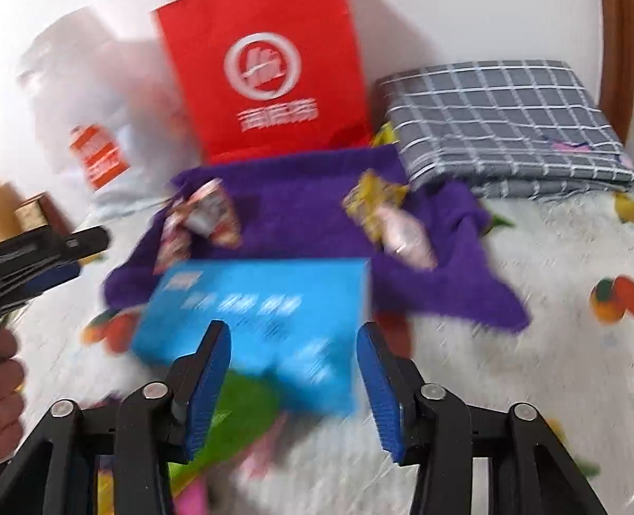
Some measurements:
**Question:** Give me the range from the camera to the surface at (136, 237).
[1] 60.4 cm [2] 39.5 cm
**Answer:** 2

**Question:** Is the surface at (370, 239) or the surface at (494, 321) the nearer one?
[1] the surface at (494, 321) [2] the surface at (370, 239)
**Answer:** 1

**Question:** Compute the depth of the surface at (441, 117) in camera coordinates.
[1] 55.8 cm [2] 21.9 cm [3] 34.9 cm
**Answer:** 3

**Question:** If you measured from the camera, how much farther would the surface at (296, 184) be than the surface at (480, 206)?
[1] 14.2 cm [2] 23.9 cm [3] 8.4 cm
**Answer:** 1

